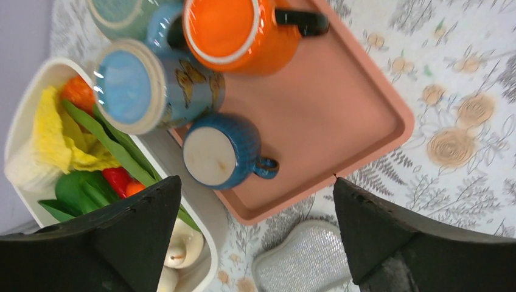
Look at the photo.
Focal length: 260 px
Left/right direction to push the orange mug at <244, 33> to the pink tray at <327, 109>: right.
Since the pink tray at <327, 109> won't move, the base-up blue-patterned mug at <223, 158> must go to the right in the image to meet it.
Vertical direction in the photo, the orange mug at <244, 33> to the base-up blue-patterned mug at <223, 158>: down.
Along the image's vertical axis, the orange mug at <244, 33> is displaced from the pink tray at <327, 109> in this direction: up.
